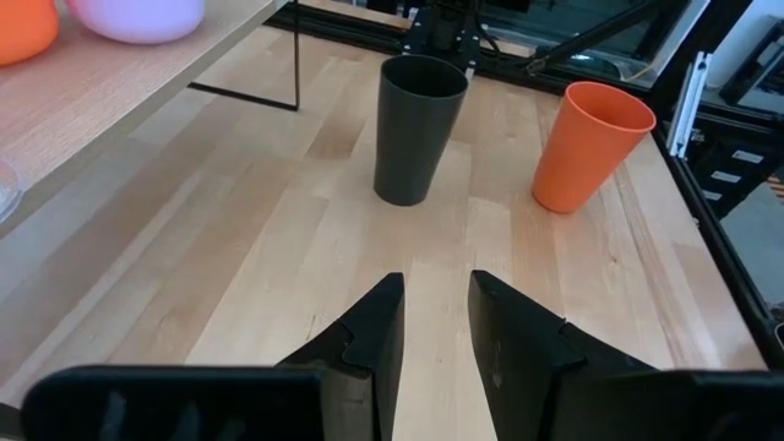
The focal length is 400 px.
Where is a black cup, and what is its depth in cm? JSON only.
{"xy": [414, 147], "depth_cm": 36.0}
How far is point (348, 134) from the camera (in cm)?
48.7
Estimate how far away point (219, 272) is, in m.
0.33
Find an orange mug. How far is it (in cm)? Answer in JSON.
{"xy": [31, 41], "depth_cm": 22.3}
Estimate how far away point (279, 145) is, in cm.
45.2
